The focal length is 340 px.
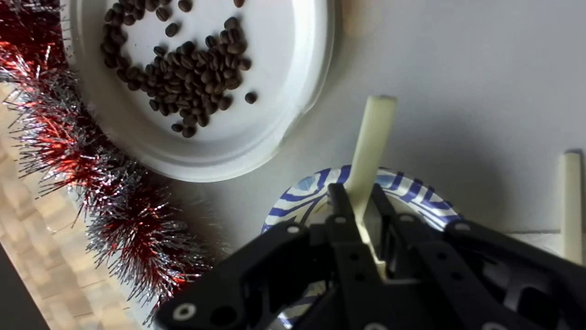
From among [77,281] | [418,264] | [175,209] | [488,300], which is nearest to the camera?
[488,300]

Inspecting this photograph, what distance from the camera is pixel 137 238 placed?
0.903 feet

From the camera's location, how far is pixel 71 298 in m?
1.799

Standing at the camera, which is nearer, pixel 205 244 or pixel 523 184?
pixel 523 184

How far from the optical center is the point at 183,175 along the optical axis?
0.270 meters

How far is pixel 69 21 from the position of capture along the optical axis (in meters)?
0.268

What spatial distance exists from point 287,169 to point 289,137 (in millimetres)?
26

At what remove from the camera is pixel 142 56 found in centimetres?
27.6

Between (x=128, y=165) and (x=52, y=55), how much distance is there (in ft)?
0.360

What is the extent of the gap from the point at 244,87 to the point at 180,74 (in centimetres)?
5.2

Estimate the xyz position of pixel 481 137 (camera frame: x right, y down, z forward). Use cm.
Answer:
(12.0, -1.9, 21.6)

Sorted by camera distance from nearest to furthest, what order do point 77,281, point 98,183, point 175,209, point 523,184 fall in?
point 523,184
point 98,183
point 175,209
point 77,281

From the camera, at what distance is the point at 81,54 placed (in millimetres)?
275

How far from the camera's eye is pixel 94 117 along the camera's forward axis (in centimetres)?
28.2

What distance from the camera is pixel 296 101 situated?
22.9 cm

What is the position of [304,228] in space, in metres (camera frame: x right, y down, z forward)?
(0.003, 0.022, 0.121)

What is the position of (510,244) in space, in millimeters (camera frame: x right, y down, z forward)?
(71, 25, 111)

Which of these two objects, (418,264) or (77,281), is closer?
(418,264)

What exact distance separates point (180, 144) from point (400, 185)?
18.3 cm

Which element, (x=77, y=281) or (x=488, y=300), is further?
(x=77, y=281)

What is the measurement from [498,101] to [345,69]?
98mm

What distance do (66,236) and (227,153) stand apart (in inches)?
73.09

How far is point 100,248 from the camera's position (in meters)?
0.274
